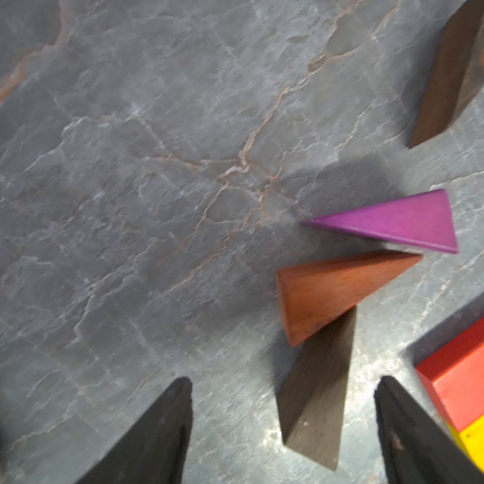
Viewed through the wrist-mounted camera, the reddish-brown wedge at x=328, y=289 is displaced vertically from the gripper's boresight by 2.3cm up.
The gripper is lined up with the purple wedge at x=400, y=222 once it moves 4.9cm right and 4.4cm up.
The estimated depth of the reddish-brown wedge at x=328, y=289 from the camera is 10.7cm.
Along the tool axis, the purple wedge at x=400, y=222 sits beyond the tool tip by 3.8cm.
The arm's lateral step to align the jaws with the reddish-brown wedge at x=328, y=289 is 1.9cm right.
